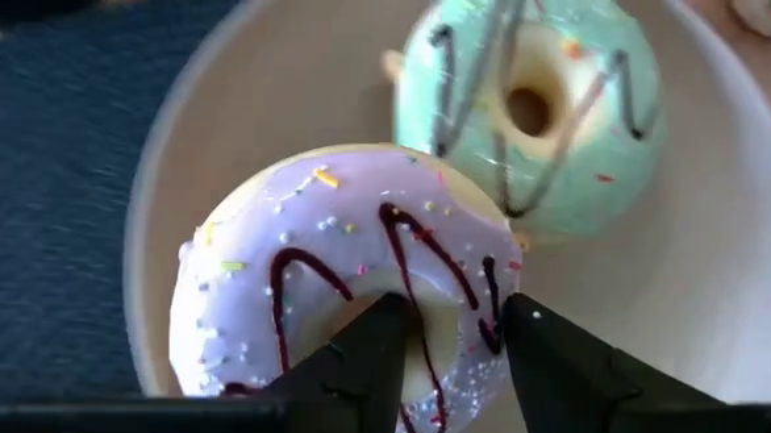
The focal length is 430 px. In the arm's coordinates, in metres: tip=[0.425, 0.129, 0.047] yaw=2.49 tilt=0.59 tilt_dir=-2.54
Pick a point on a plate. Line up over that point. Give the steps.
Plate: at (737, 263)
Going straight down, the gripper lands at: (463, 315)
Gap right in the picture ~ 0.105 m
Gap up in the picture ~ 0.019 m
Picture right, in the arm's axes = (cos(yaw), sin(yaw)) = (cos(2.49), sin(2.49)) = (-0.795, 0.606)
Picture up, in the arm's axes = (-sin(yaw), cos(yaw)) = (-0.606, -0.795)
Move = gap right * picture right + gap up * picture up = 0.105 * (-0.795, 0.606) + 0.019 * (-0.606, -0.795) = (-0.095, 0.049) m
Target = tip + move = (0.425, 0.129) + (-0.095, 0.049) = (0.330, 0.178) m
Distance to move = sqrt((-0.095)**2 + 0.049**2) = 0.107 m
Lined up to begin with (within 0.02 m)? 0.107 >= 0.02, so no
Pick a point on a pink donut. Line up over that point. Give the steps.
Pink donut: at (345, 284)
Going straight down, the gripper lands at: (463, 315)
Gap right in the picture ~ -0.030 m
Gap up in the picture ~ 0.006 m
Picture right, in the arm's axes = (cos(yaw), sin(yaw)) = (cos(2.49), sin(2.49)) = (-0.795, 0.606)
Picture up, in the arm's axes = (-sin(yaw), cos(yaw)) = (-0.606, -0.795)
Move = gap right * picture right + gap up * picture up = -0.030 * (-0.795, 0.606) + 0.006 * (-0.606, -0.795) = (0.020, -0.023) m
Target = tip + move = (0.425, 0.129) + (0.020, -0.023) = (0.445, 0.106) m
Distance to move = sqrt(0.020**2 + (-0.023)**2) = 0.030 m
Lined up to begin with (within 0.02 m)? 0.030 >= 0.02, so no
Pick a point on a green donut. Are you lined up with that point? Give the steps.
Green donut: at (534, 112)
Going straight down, the gripper lands at: (463, 315)
Gap right in the picture ~ 0.026 m
Gap up in the picture ~ 0.061 m
Picture right, in the arm's axes = (cos(yaw), sin(yaw)) = (cos(2.49), sin(2.49)) = (-0.795, 0.606)
Picture up, in the arm's axes = (-sin(yaw), cos(yaw)) = (-0.606, -0.795)
Move = gap right * picture right + gap up * picture up = 0.026 * (-0.795, 0.606) + 0.061 * (-0.606, -0.795) = (-0.058, -0.033) m
Target = tip + move = (0.425, 0.129) + (-0.058, -0.033) = (0.367, 0.096) m
Distance to move = sqrt((-0.058)**2 + (-0.033)**2) = 0.067 m
Lined up (within 0.02 m)? 0.067 >= 0.02, so no
